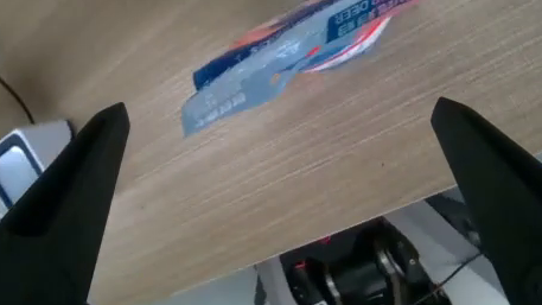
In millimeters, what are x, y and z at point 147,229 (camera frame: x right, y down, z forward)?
(-135, 84, 423)

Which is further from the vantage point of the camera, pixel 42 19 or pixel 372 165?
pixel 42 19

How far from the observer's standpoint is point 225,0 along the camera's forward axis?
0.36 metres

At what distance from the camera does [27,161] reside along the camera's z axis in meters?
0.40

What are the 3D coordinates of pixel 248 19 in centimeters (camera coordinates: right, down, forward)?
(-2.1, -12.3, 35.3)

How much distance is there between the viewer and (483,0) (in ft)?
0.96

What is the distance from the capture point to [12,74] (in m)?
0.47

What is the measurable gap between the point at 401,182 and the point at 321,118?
0.276 ft

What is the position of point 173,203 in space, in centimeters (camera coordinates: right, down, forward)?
(-10.2, 5.3, 40.6)

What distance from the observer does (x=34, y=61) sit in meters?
0.46

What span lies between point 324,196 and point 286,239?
56mm

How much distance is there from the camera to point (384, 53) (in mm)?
318

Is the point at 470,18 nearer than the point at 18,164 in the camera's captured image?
Yes

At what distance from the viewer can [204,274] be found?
0.40 meters

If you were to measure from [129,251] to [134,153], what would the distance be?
11.2 cm

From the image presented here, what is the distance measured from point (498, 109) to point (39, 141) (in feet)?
1.42

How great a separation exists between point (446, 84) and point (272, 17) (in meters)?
0.16

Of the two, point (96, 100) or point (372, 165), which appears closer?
point (372, 165)

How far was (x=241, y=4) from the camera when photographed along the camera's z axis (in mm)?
353

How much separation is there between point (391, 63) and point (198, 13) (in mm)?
187

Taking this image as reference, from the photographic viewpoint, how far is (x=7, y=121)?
0.49 meters
